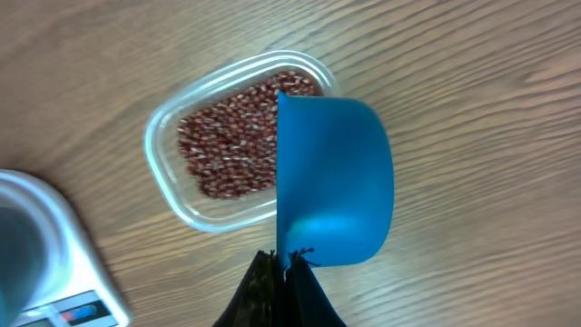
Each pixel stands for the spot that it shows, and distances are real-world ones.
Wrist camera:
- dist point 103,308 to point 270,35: 13.9 inches
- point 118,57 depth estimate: 11.4 inches
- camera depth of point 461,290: 12.3 inches
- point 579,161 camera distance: 10.8 inches
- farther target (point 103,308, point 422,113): point 103,308
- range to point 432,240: 11.9 inches
